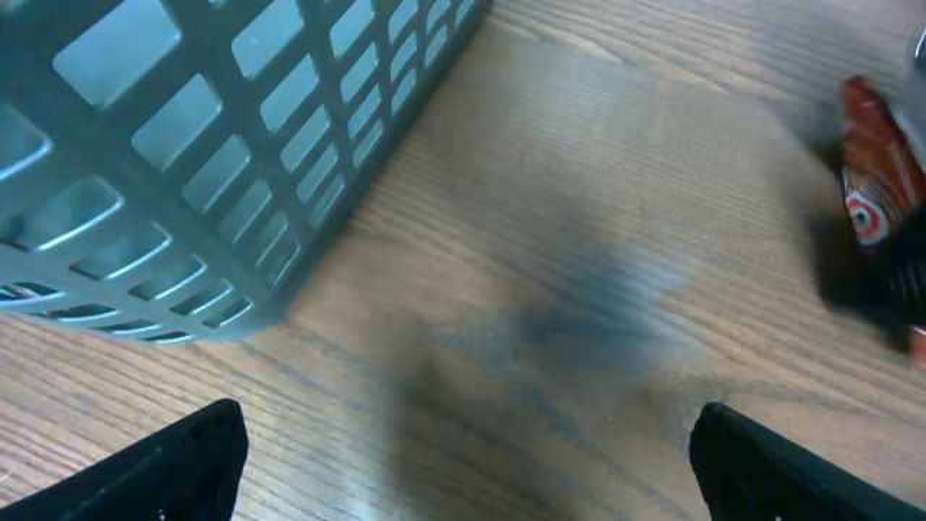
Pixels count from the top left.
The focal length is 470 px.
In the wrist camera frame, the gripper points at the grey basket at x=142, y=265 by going up.
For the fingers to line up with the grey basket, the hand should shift 8.8 centimetres left.
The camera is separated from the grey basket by 12.7 centimetres.
